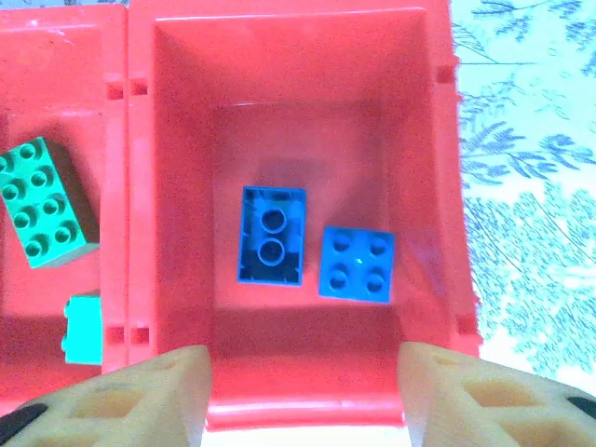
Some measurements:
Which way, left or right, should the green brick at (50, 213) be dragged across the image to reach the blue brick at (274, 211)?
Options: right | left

right

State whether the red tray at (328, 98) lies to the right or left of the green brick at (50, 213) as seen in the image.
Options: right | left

right

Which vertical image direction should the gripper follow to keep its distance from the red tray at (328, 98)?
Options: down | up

down

